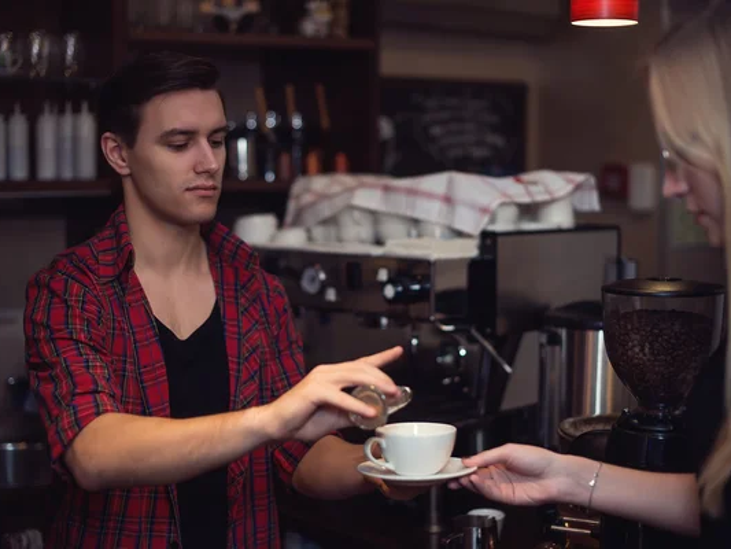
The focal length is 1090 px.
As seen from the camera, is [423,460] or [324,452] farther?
[324,452]

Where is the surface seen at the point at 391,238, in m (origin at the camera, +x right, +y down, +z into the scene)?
(0.07, -0.10, 2.91)

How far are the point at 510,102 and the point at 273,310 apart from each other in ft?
10.4

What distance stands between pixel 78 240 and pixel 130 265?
1.52 m

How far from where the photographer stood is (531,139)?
17.1ft

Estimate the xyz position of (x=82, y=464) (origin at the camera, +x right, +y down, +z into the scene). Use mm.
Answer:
(-422, 284, 1629)

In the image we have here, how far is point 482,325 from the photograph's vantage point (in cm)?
266

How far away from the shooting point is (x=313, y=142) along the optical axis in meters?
3.77

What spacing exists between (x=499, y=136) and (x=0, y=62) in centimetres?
258

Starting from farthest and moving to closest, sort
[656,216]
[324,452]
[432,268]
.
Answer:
[656,216] > [432,268] > [324,452]

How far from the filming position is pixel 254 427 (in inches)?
60.5

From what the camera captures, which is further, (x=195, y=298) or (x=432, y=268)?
(x=432, y=268)

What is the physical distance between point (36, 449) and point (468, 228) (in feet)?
4.49

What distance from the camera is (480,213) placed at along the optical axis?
2.76 meters

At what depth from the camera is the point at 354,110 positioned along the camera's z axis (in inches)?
147

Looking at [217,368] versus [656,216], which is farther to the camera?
[656,216]

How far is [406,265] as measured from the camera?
2.65 meters

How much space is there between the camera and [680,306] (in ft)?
5.70

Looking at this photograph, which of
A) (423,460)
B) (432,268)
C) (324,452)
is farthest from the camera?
(432,268)

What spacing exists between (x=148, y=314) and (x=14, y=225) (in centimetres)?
163

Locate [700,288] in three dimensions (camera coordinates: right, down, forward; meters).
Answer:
(0.54, 0.02, 1.77)

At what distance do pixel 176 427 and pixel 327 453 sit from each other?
471 millimetres

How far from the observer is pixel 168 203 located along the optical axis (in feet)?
6.57
